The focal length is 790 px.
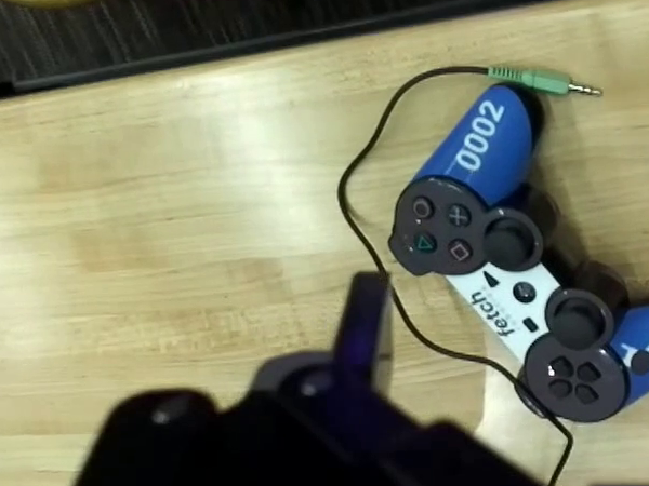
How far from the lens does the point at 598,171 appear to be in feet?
1.14

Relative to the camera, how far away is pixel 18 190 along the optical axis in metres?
0.49

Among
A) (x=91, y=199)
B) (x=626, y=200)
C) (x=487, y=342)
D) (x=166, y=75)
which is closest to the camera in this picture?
(x=626, y=200)

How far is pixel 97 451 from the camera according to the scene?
10.4 centimetres

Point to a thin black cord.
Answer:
(342, 185)

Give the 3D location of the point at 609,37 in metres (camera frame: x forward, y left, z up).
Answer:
(0.328, -0.123, 0.090)

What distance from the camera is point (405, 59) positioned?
37.1 cm

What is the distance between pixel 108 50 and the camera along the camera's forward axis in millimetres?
1569

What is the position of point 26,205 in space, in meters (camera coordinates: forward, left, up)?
(0.496, 0.168, 0.022)

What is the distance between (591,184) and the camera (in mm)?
350

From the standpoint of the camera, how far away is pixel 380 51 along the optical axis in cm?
37.6

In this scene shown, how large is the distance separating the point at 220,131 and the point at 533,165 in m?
0.17

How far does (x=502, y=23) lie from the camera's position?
0.35 meters

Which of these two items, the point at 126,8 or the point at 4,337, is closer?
the point at 4,337

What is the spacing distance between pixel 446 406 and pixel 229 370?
0.428 ft

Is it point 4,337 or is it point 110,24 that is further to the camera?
point 110,24

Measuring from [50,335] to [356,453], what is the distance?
461 mm

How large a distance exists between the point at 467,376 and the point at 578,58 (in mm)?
174
